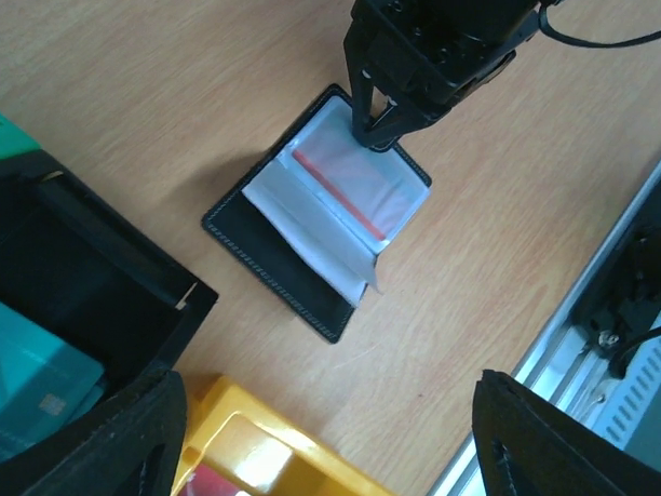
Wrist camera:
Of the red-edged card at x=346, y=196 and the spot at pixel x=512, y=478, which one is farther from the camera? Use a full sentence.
Comparing the red-edged card at x=346, y=196 and the spot at pixel x=512, y=478, the more distant object is the red-edged card at x=346, y=196.
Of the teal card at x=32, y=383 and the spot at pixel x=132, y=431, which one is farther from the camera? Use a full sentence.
Comparing the teal card at x=32, y=383 and the spot at pixel x=132, y=431, the more distant object is the teal card at x=32, y=383.
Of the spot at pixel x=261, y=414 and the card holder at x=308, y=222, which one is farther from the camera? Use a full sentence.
Comparing the spot at pixel x=261, y=414 and the card holder at x=308, y=222, the more distant object is the card holder at x=308, y=222.
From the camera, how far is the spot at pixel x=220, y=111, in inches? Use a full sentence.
The camera is separated from the spot at pixel x=220, y=111 by 10.8 inches.
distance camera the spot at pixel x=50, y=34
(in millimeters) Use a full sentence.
The spot at pixel x=50, y=34 sits 244 millimeters from the camera.
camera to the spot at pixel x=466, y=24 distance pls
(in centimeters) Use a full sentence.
The spot at pixel x=466, y=24 is at a depth of 18.9 centimeters.
